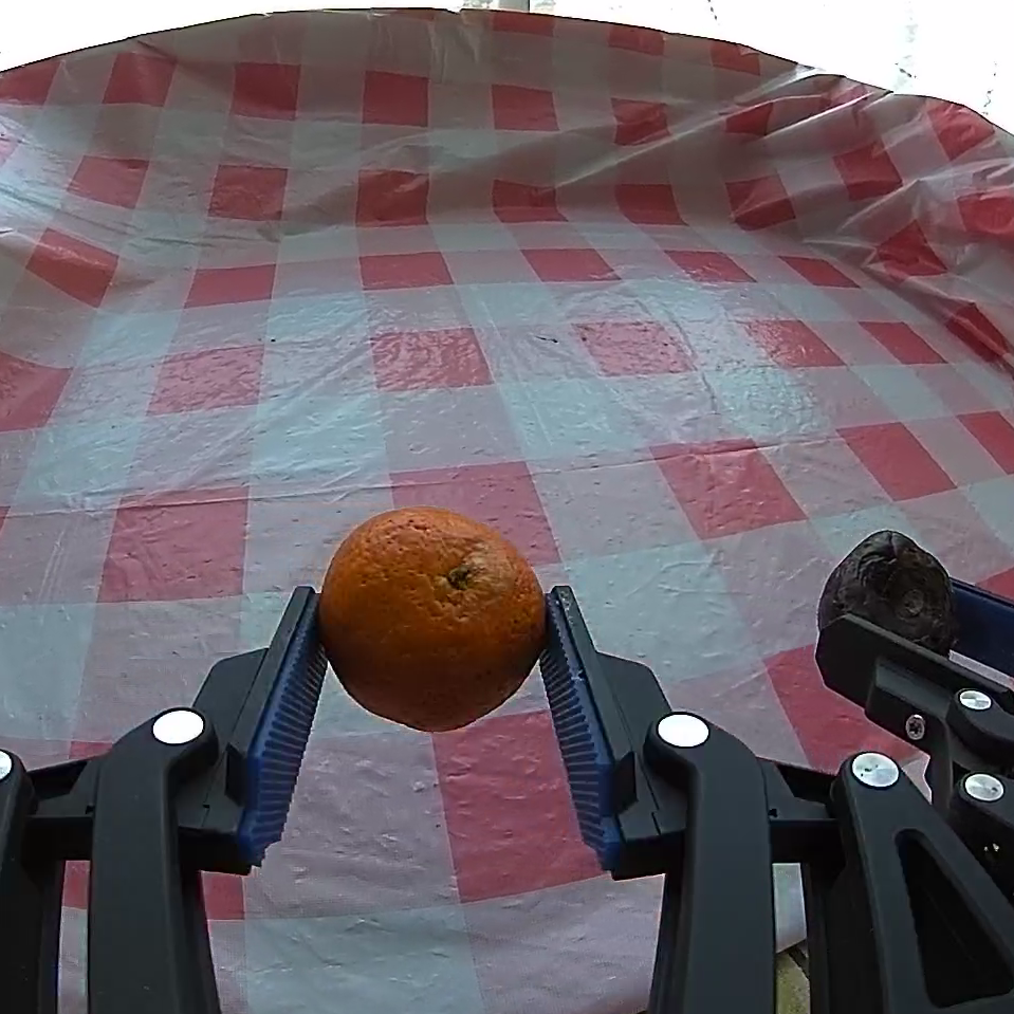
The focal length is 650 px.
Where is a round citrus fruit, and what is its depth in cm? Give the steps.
Position in the image: (430, 614)
Opposite edges: (325, 574), (533, 664)
Size in pixels = √((533 − 325)² + (664 − 574)²) = 227 px
Actual size ≈ 3.9 cm
Depth = focal length × actual size ÷ size in pixels = 650 × 3.9 ÷ 227 = 11.2 cm
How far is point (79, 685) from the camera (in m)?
0.184
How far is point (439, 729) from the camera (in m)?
0.110
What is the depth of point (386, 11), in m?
0.484
